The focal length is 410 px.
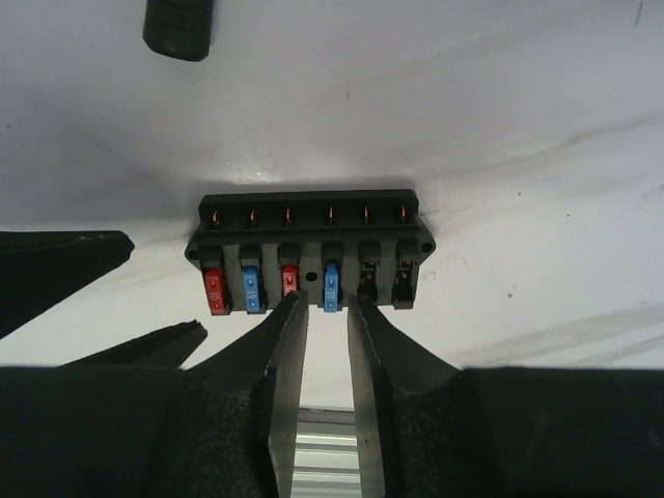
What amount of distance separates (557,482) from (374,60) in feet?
0.498

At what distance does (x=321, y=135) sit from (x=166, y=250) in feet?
0.303

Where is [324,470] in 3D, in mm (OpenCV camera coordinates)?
(-8, 168, 311)

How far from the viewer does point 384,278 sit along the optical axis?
174 millimetres

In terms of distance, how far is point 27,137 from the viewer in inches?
6.34

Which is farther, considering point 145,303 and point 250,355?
point 145,303

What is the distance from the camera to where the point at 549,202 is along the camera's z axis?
0.190m

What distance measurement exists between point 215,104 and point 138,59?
0.030 meters

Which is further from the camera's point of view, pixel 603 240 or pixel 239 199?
pixel 603 240

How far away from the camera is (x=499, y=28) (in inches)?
5.82

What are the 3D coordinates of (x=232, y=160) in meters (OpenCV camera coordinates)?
(-0.043, -0.038, 0.171)

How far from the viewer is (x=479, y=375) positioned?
3.4 cm

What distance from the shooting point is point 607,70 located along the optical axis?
0.158 metres

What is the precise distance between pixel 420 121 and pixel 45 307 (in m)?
0.164

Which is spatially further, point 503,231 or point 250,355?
point 503,231

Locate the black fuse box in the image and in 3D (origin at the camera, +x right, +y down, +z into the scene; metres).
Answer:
(309, 250), at (-0.010, 0.000, 0.164)

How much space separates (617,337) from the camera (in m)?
0.242

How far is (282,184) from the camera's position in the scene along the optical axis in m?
0.178
